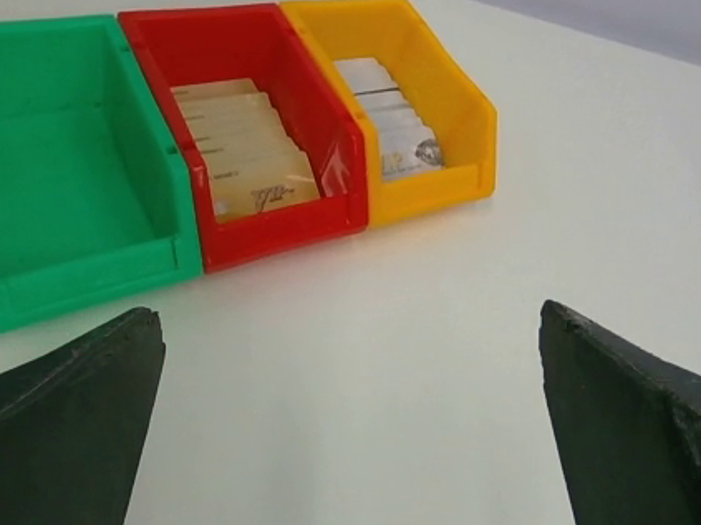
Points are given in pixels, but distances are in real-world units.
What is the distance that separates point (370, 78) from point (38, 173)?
0.274m

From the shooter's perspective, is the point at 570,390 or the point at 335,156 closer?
the point at 570,390

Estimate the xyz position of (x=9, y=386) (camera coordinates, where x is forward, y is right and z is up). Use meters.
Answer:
(0.095, -0.050, -0.018)

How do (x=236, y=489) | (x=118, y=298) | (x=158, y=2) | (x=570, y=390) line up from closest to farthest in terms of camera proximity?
(x=570, y=390)
(x=236, y=489)
(x=118, y=298)
(x=158, y=2)

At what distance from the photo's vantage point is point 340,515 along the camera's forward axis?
1.198ft

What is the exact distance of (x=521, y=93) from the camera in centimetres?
63.9

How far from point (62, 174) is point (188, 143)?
0.347 ft

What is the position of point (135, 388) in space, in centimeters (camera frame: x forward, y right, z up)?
(13.1, -4.4, -2.5)

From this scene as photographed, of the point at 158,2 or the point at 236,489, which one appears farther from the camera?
the point at 158,2

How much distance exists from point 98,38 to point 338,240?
0.694ft

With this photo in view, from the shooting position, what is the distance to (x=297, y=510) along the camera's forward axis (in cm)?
35.9

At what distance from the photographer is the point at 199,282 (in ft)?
1.376

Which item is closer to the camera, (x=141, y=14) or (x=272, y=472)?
(x=272, y=472)

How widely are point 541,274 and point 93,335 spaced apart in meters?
0.437

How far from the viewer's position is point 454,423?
41.7 cm

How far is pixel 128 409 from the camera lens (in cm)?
12.8

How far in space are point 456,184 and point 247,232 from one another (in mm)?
171

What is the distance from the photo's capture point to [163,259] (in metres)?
0.377

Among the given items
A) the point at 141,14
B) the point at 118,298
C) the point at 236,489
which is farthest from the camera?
the point at 141,14

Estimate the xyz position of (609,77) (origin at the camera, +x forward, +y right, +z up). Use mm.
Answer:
(707, 285, 205)

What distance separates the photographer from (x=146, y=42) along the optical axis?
435 mm

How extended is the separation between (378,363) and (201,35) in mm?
261

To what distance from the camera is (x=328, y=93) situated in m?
0.439
